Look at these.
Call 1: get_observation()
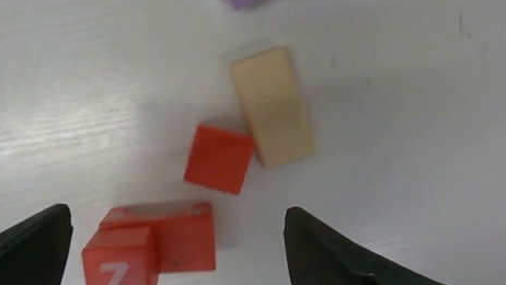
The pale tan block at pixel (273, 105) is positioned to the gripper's right.
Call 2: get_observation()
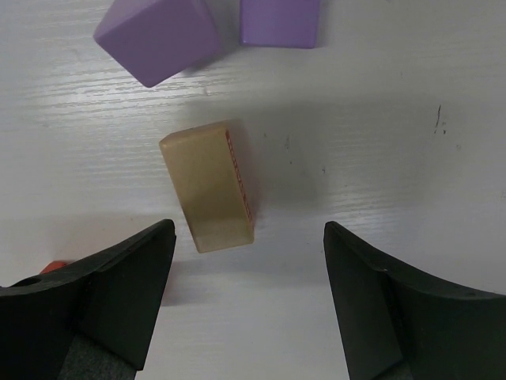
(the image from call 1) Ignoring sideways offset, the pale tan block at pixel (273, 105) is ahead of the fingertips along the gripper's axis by 8 centimeters.
